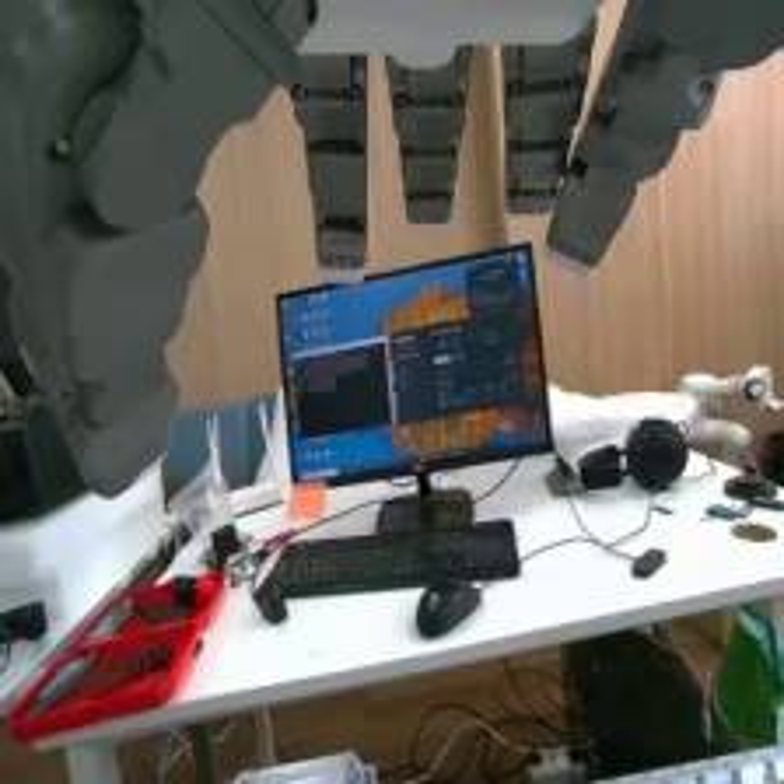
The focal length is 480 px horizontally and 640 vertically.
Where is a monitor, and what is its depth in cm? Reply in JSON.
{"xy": [414, 372], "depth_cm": 99.6}
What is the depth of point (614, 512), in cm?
88.2
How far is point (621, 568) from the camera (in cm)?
71.6
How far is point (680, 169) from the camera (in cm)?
252.9
